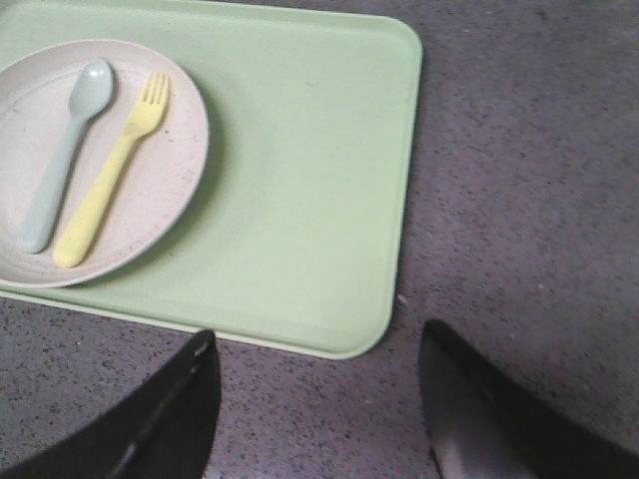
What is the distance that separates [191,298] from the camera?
322mm

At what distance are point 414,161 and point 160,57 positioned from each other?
8.07 inches

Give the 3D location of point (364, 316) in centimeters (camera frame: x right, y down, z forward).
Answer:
(3.0, 5.6, 30.7)

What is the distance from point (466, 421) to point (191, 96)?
325 mm

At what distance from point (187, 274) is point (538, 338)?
226 mm

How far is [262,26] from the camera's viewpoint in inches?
16.04

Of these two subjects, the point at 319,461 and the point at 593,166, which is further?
the point at 593,166

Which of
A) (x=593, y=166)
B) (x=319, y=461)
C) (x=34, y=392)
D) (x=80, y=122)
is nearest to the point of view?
(x=319, y=461)

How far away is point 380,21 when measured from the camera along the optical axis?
39.0 cm

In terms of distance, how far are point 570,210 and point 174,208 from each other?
26.8 cm

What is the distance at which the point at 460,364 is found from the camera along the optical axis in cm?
9.1

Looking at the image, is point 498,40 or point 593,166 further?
point 498,40

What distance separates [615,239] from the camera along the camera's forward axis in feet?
1.05

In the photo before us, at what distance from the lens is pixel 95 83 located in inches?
14.93

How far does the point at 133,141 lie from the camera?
1.189 ft

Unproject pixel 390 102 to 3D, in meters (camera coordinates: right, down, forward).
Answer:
(0.056, -0.095, 0.371)

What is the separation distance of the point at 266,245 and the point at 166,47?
19.6 cm

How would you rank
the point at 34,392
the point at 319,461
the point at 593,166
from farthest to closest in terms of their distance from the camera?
the point at 593,166
the point at 34,392
the point at 319,461

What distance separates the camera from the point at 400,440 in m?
0.28

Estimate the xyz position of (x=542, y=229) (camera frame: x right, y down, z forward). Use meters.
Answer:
(0.149, 0.001, 0.327)

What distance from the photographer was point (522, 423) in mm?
72

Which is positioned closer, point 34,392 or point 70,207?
point 34,392

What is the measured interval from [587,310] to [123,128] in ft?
1.12
